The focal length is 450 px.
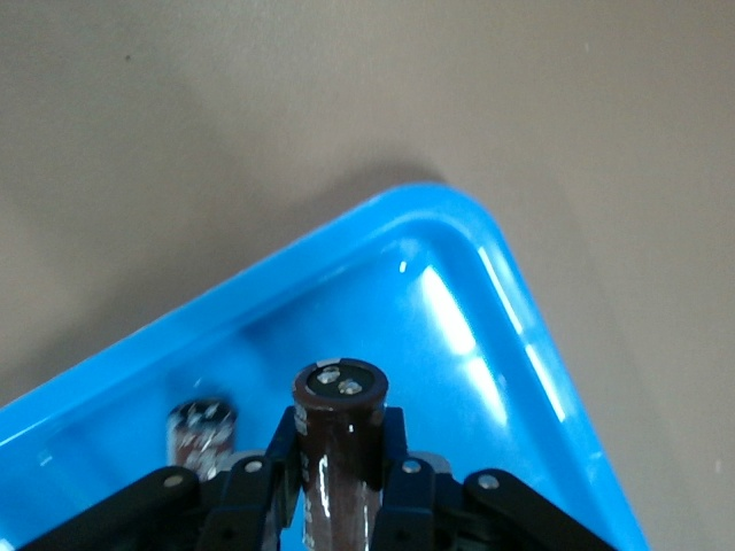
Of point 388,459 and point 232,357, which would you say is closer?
point 388,459

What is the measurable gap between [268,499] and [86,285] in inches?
6.04

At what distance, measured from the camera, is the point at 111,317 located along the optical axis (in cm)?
20.4

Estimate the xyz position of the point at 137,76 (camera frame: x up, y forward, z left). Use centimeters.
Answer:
(8.4, 18.2, 9.7)

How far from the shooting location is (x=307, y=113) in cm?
19.0

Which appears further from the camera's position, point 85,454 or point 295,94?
point 85,454

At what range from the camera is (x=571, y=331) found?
0.728ft

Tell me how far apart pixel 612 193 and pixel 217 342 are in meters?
0.197

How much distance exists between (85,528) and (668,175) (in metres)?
0.251

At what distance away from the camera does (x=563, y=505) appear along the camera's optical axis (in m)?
0.240

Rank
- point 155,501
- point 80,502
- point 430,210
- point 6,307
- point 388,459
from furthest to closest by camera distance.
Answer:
point 80,502
point 6,307
point 430,210
point 388,459
point 155,501

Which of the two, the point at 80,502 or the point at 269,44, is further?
the point at 80,502

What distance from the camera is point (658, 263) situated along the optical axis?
21.7 centimetres

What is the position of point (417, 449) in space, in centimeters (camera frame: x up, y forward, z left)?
(-8.7, 22.8, -2.4)

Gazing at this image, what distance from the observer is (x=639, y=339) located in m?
0.225

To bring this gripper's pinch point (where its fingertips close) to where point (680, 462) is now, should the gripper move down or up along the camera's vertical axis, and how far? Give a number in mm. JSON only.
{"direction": "down", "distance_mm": 39}

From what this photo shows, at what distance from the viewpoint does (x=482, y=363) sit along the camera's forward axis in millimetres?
219

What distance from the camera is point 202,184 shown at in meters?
0.194

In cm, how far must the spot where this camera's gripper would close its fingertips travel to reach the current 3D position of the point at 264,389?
6.5

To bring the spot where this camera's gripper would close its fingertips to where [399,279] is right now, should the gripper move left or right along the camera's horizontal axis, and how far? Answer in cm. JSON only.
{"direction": "right", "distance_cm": 2.3}

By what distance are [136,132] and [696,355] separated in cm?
29.1

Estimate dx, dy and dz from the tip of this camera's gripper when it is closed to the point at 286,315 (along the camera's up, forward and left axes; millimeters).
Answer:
(46, 42, 29)

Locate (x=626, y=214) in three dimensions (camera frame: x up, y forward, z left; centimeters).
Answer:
(3.2, 21.0, -12.1)

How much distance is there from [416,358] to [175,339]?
0.356ft

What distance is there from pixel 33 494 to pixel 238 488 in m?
0.171

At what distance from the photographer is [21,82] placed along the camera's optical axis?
180 mm

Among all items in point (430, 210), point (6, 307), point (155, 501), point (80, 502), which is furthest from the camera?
point (80, 502)
